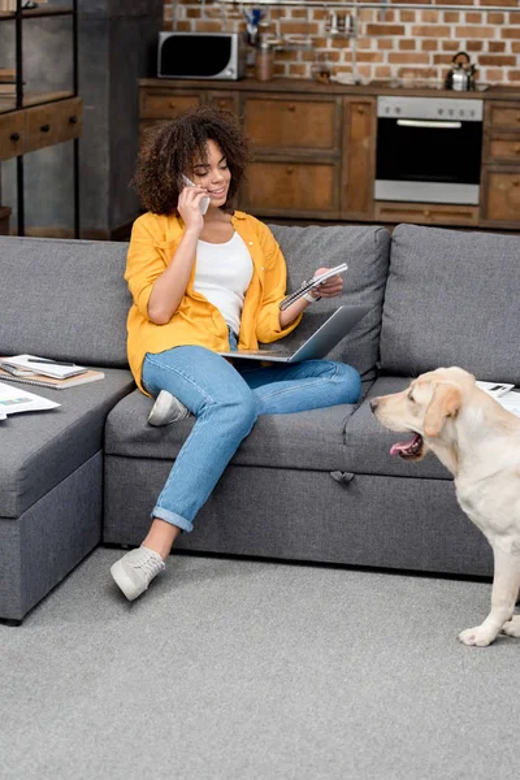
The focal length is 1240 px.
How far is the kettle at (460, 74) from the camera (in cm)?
682.8
